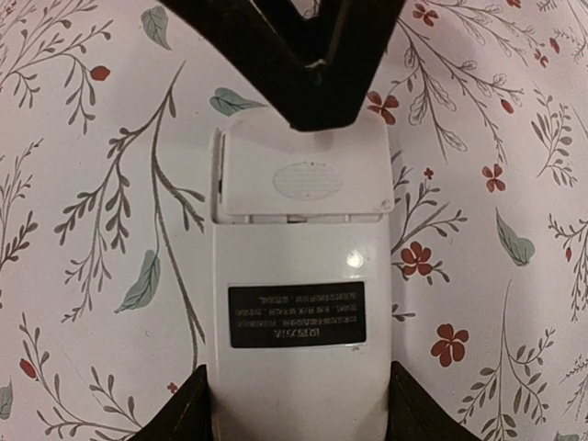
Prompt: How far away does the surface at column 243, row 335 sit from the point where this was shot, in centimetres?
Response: 8.0 centimetres

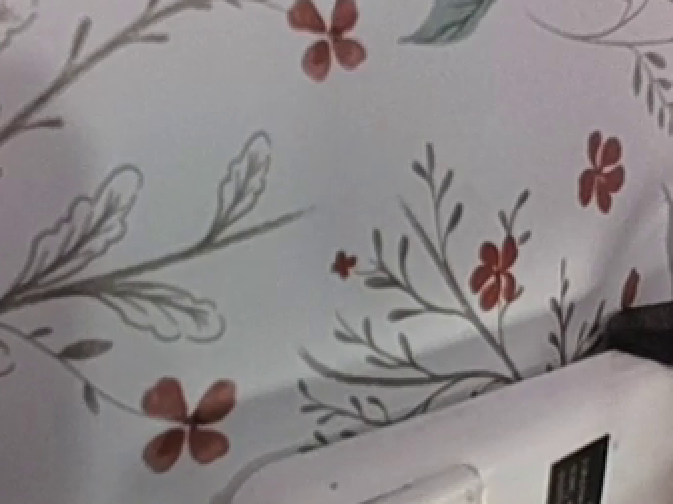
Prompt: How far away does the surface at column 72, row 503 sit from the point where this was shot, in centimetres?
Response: 7.6 centimetres

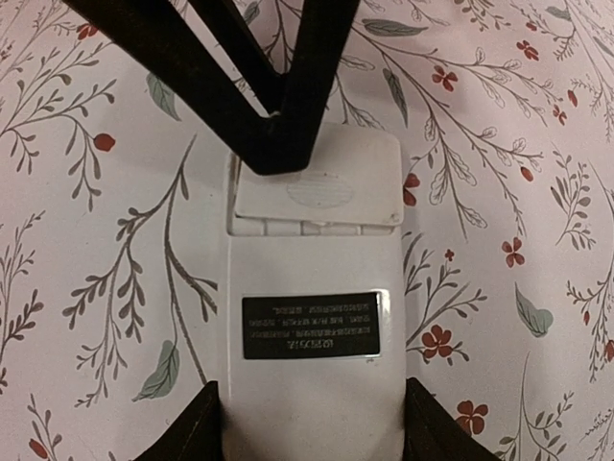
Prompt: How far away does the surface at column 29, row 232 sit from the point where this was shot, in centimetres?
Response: 10.1 centimetres

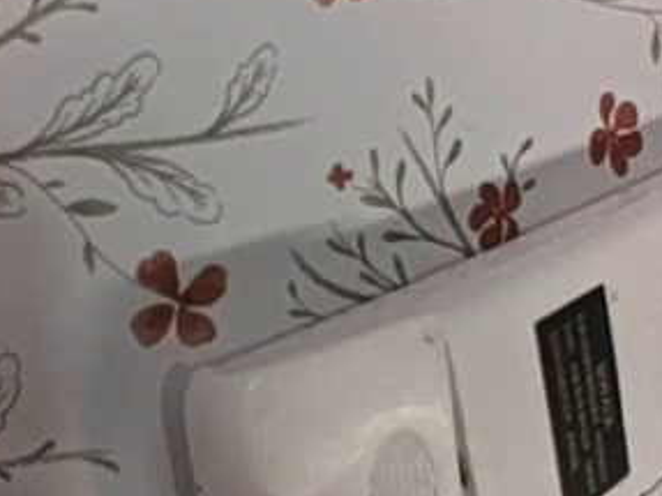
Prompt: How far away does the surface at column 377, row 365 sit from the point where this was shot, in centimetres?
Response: 9.9 centimetres

